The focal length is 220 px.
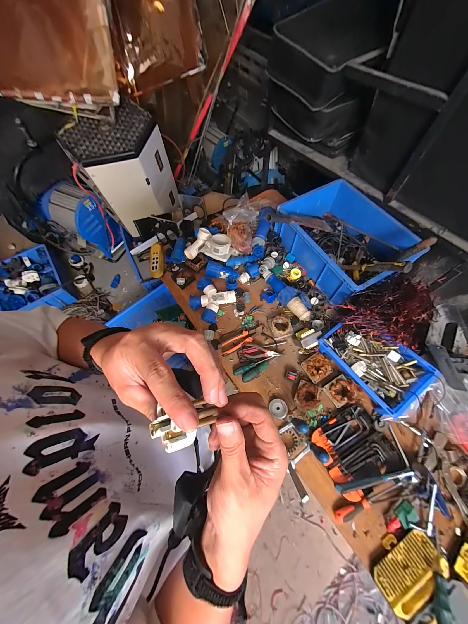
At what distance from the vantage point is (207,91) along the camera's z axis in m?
1.334

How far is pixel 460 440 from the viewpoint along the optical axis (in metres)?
0.671

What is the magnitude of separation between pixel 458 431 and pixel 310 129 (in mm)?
1241

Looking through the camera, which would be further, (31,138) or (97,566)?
(31,138)

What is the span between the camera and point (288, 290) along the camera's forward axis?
86.6 centimetres

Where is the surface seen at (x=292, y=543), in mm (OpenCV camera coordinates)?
(306, 1219, 1142)

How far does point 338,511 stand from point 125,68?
2108 millimetres

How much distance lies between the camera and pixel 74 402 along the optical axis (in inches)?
9.59

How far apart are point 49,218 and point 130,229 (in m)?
0.612

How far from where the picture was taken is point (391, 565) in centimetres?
57.9

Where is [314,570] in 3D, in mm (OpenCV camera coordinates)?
(411, 1313, 1102)

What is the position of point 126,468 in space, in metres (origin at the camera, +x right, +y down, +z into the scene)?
(-0.128, 0.186, 0.258)

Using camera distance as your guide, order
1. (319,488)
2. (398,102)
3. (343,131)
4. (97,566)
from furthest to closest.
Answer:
(343,131) → (398,102) → (319,488) → (97,566)

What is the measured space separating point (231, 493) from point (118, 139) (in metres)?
1.455

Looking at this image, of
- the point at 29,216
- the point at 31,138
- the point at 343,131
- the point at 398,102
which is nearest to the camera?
the point at 398,102

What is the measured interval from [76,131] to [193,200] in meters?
0.643

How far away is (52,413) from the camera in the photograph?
8.46 inches

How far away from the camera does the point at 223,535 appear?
0.173 meters

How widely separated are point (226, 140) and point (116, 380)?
7.642ft

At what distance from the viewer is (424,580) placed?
557mm

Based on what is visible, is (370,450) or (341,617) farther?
(341,617)

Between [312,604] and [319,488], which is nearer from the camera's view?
[319,488]

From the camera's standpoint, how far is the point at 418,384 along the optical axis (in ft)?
2.245
